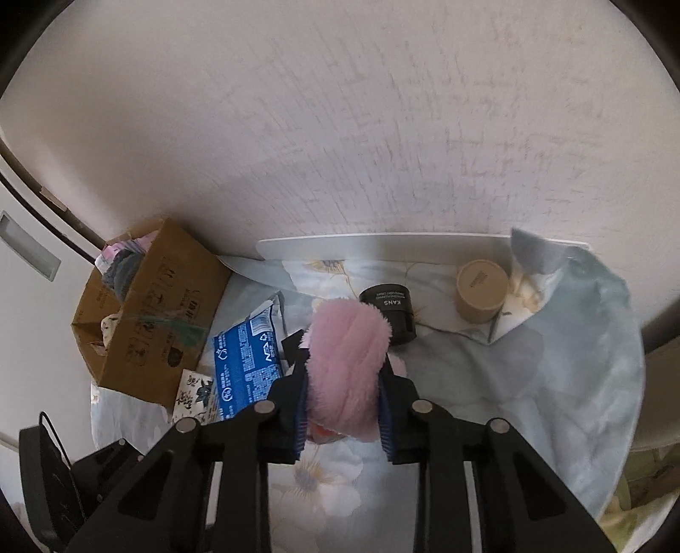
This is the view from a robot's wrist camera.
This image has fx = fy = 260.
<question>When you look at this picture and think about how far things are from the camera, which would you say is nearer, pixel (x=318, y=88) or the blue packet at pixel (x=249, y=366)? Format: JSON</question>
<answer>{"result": "pixel (x=318, y=88)"}</answer>
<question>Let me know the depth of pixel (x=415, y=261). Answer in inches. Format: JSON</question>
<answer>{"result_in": 7.3}</answer>
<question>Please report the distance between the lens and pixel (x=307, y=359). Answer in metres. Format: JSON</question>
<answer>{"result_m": 0.108}</answer>
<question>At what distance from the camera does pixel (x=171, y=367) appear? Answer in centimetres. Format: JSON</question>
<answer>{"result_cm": 19.8}</answer>
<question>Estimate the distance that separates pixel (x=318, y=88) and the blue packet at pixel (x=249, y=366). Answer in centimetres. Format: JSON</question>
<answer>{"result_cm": 18.4}</answer>
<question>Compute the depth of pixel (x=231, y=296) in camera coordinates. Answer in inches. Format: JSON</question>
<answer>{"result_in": 10.1}</answer>
